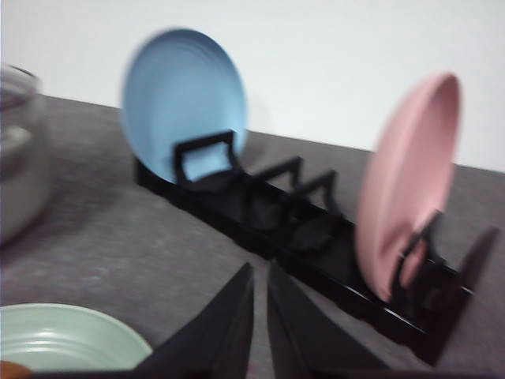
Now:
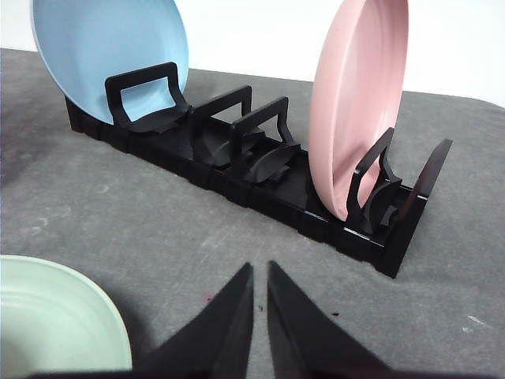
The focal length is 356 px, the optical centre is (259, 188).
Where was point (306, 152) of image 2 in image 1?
[351, 225]
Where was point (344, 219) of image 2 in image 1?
[385, 299]
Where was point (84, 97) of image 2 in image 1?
[150, 155]
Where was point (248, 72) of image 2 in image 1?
[299, 135]
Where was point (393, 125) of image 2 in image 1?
[438, 206]
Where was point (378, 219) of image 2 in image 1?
[420, 301]
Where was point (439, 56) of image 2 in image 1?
[489, 133]
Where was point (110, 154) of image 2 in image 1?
[166, 209]
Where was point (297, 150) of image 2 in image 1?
[341, 219]
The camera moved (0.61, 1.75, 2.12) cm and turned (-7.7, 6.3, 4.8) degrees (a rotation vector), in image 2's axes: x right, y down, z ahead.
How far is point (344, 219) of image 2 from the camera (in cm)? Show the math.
In image 1: (385, 299)
Lens distortion: small
Without the rotation = (385, 299) rotated by (7.7, -6.3, -4.8) degrees = (346, 237)
Shift in y = 237 − 219 = 18 px
Pixels from centre = 237 − 188 = 49 px
Depth = (focal length × move down − pixels from centre × move ahead) ÷ shift = (356 × 1.75 − 49 × 2.12) ÷ 18 = (623 − 103.88) ÷ 18 = 519.12 ÷ 18 = 28.8 cm
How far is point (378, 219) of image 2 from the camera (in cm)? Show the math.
In image 1: (420, 301)
Lens distortion: small
Without the rotation = (420, 301) rotated by (7.7, -6.3, -4.8) degrees = (377, 235)
Shift in y = 235 − 219 = 16 px
Pixels from centre = 235 − 188 = 47 px
Depth = (focal length × move down − pixels from centre × move ahead) ÷ shift = (356 × 1.75 − 47 × 2.12) ÷ 16 = (623 − 99.64) ÷ 16 = 523.36 ÷ 16 = 32.7 cm
